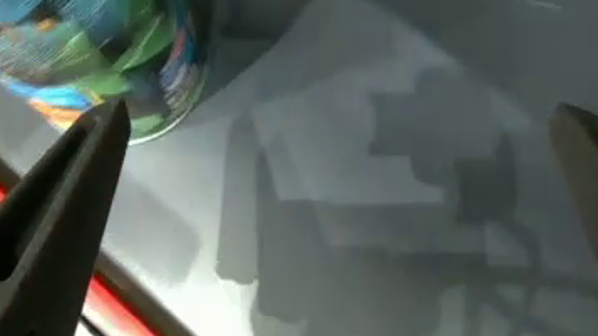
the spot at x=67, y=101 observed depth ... 16.1 cm.
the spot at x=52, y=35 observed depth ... 12.8 cm.
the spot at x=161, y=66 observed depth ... 17.6 cm.
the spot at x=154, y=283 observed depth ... 20.9 cm.
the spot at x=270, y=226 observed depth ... 21.3 cm.
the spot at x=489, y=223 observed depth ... 21.3 cm.
